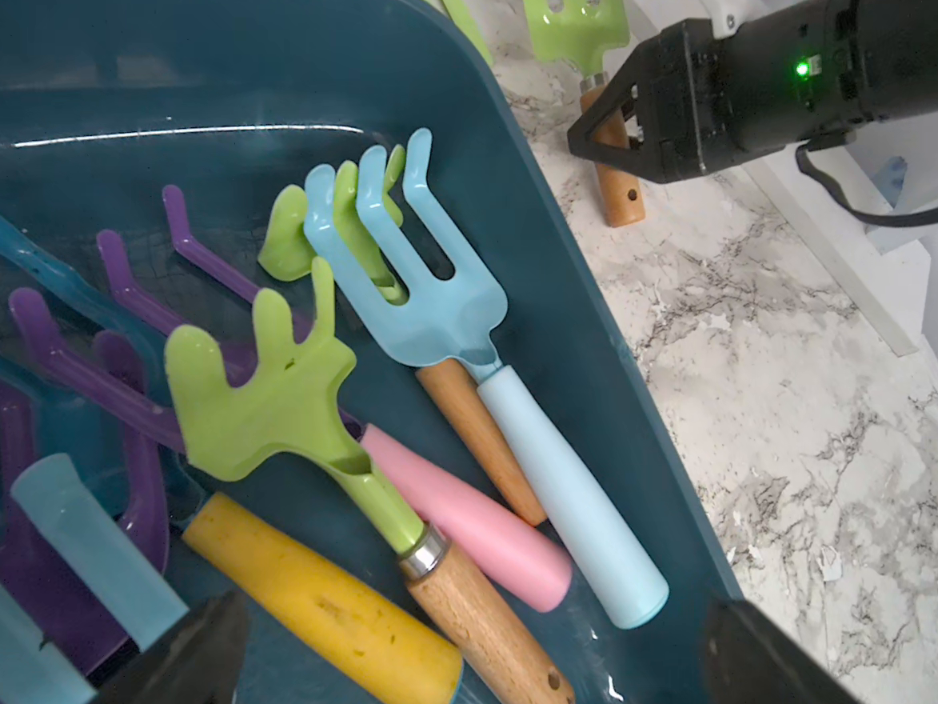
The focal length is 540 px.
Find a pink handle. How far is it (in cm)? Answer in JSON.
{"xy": [524, 562], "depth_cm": 21.1}
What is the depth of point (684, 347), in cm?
34.3
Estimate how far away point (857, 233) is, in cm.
48.9
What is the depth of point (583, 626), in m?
0.235
